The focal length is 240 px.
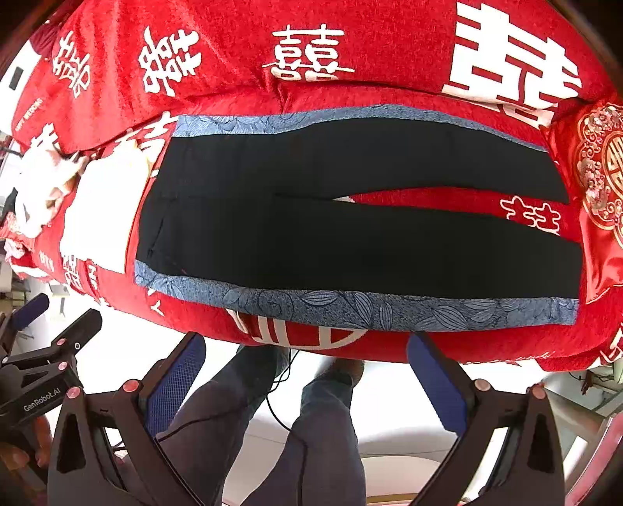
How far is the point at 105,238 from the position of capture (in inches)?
16.30

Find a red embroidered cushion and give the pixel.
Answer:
[600,171]

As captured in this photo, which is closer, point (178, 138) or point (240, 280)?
point (240, 280)

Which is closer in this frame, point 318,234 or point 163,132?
point 318,234

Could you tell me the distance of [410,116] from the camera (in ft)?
1.06

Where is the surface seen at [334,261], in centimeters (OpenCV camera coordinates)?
(3.7, -0.4, 30.5)

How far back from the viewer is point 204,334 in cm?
40.8

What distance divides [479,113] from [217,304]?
60.6 cm

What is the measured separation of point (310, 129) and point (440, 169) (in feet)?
0.74

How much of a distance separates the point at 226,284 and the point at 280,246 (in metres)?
0.10

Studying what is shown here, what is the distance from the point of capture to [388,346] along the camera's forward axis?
31.8 centimetres

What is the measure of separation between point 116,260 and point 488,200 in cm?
70.9

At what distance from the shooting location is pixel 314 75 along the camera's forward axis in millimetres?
360

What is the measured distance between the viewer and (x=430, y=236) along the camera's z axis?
0.929 feet

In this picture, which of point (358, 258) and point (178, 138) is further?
point (178, 138)

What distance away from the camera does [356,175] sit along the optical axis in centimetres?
32.0

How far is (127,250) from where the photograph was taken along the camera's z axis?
0.40 meters

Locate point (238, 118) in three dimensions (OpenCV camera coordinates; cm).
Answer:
(-13.4, -29.3, 40.2)
